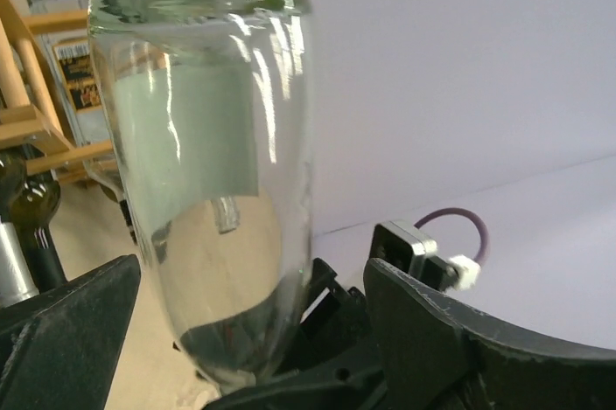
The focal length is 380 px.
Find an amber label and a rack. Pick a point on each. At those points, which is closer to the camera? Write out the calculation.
Amber label: pixel (70, 51), depth ≈ 37.5 cm
Rack: pixel (34, 125), depth ≈ 23.2 cm
Comparison: 23.2 < 37.5
Closer: rack
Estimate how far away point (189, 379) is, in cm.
61.1
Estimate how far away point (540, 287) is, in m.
0.86
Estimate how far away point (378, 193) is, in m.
1.11
